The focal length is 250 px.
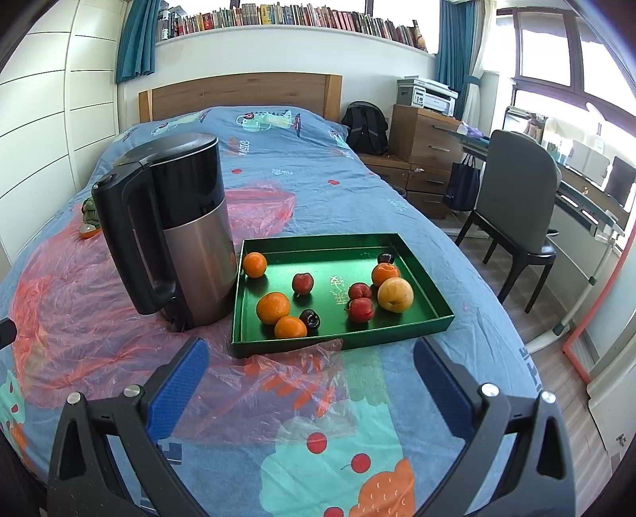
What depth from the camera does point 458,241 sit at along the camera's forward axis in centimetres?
113.8

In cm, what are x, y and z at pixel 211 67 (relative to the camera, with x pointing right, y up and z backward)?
(-73.2, 146.3, -123.6)

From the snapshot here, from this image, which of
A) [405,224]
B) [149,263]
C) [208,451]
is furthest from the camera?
[405,224]

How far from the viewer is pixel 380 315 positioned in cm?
33.9

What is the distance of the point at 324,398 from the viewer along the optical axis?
0.231 m

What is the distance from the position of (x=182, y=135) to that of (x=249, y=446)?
0.357 metres

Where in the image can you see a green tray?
[435, 318]

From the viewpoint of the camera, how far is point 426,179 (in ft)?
5.252

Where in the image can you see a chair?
(516, 198)

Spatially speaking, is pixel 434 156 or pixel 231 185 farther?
pixel 434 156

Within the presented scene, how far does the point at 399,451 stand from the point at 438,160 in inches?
73.49

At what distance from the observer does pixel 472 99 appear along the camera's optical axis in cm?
129.2

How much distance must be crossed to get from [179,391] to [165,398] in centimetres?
1.1

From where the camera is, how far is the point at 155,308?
21.3cm

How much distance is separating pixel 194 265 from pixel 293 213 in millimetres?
341

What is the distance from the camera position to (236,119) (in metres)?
1.133

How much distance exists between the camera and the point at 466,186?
4.511 ft

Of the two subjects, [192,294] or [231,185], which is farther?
[231,185]

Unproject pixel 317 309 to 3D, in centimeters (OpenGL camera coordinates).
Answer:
(1.0, -6.1, -34.5)
